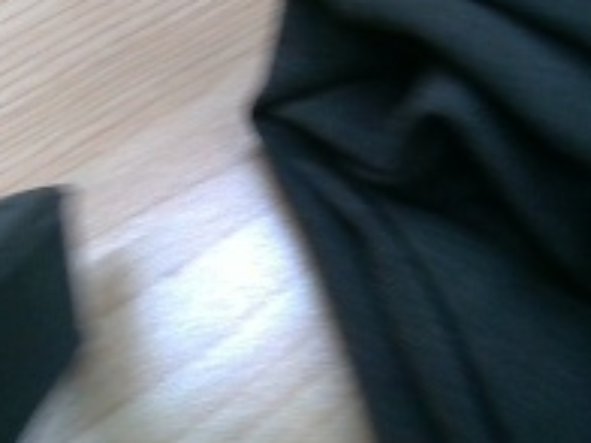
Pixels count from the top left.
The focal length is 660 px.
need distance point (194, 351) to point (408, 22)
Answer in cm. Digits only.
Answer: 6.1
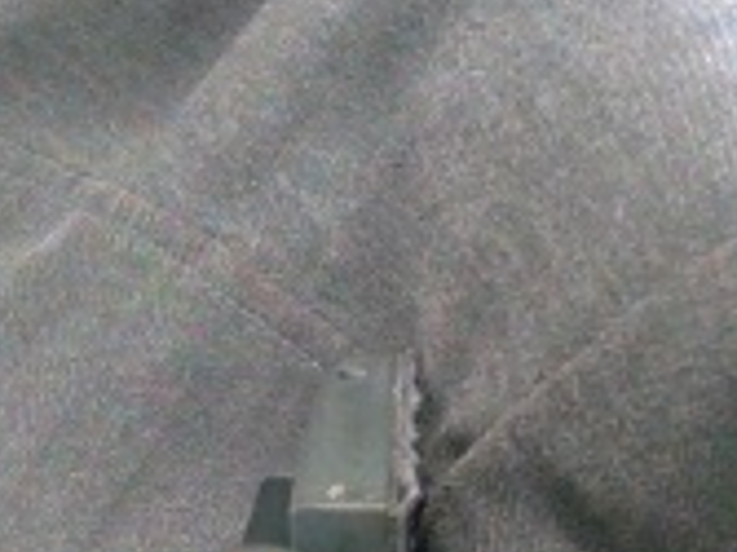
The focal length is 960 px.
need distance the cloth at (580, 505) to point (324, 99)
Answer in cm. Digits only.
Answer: 6.4
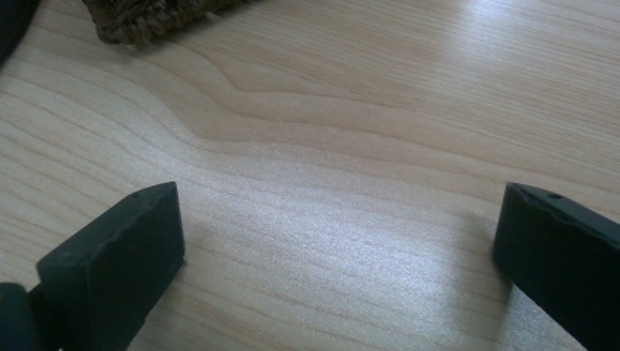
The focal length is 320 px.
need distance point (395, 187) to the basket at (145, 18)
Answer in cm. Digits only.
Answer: 11.3
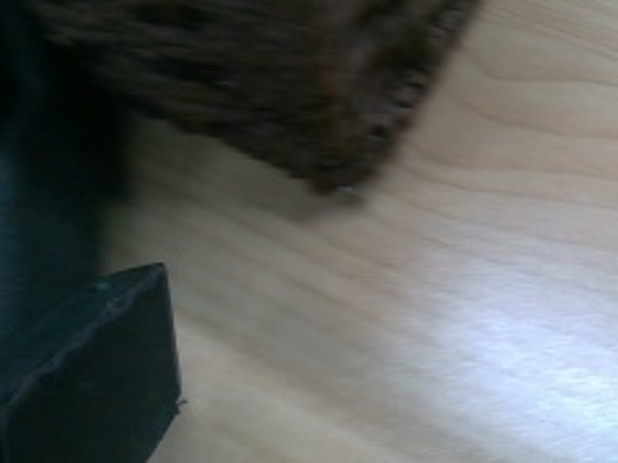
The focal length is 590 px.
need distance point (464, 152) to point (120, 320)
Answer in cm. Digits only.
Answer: 7.4
